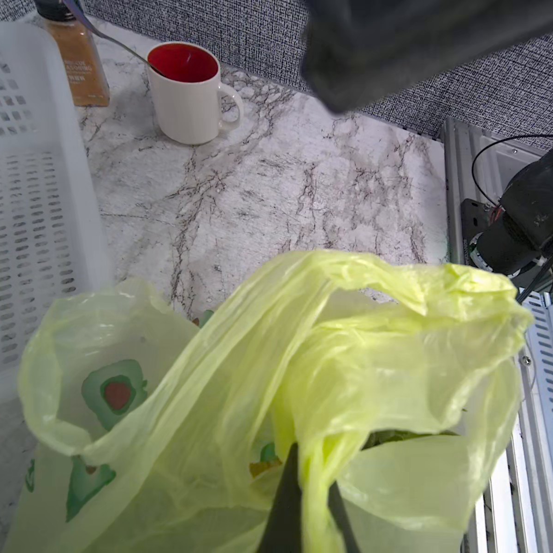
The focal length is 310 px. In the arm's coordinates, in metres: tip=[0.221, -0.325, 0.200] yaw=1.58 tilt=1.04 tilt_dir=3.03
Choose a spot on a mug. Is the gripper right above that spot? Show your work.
Mug: at (185, 91)
Going straight down, the gripper lands at: (254, 475)
Error right in the picture ≈ -0.111 m
Error up in the picture ≈ 0.352 m
Picture right, in the arm's axes = (cos(yaw), sin(yaw)) = (cos(1.58), sin(1.58)) = (-0.009, 1.000)
Picture up, in the arm's axes = (-sin(yaw), cos(yaw)) = (-1.000, -0.009)
Move = error right × picture right + error up × picture up = -0.111 × (-0.009, 1.000) + 0.352 × (-1.000, -0.009) = (-0.351, -0.114) m
Target = tip + move = (0.221, -0.325) + (-0.351, -0.114) = (-0.130, -0.439) m
Length of the move = √((-0.351)² + (-0.114)²) = 0.369 m
Lined up (within 0.02 m)? 0.369 ≥ 0.02, so no
